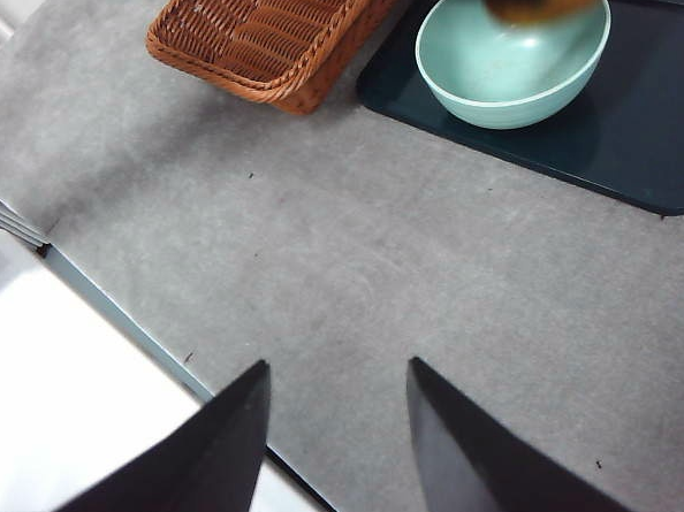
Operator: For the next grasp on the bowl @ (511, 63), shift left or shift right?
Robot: right
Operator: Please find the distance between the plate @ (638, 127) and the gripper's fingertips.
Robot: 0.312 m
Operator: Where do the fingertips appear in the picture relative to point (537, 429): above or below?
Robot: above
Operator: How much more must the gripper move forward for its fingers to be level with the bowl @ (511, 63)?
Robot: 0.311 m
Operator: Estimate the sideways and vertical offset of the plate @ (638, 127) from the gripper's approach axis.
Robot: 0.196 m to the right, 0.025 m up
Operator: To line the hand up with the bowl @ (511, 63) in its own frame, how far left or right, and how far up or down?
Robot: 0.131 m to the right, 0.062 m up
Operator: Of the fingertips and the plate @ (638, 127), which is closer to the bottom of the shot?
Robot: the fingertips
